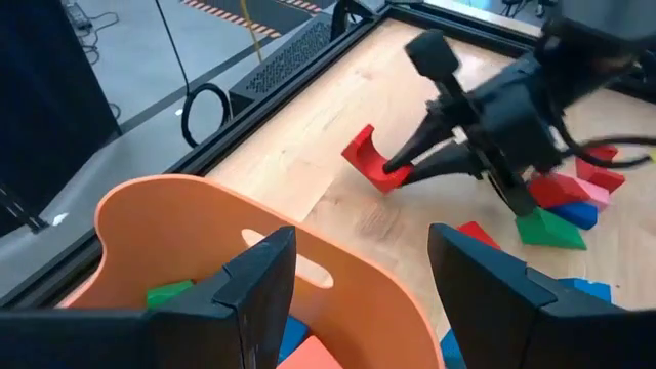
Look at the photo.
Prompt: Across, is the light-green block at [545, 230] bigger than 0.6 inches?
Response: yes

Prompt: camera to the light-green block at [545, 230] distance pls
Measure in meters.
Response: I'd say 0.307 meters.

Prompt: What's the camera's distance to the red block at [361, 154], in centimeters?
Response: Roughly 31.6 centimeters.

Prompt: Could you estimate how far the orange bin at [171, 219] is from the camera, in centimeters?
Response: The camera is 19.3 centimeters from the orange bin at [171, 219].

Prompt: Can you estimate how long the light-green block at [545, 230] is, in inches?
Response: 2.4 inches end to end.

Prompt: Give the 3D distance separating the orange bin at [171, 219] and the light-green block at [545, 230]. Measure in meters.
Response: 0.315 meters

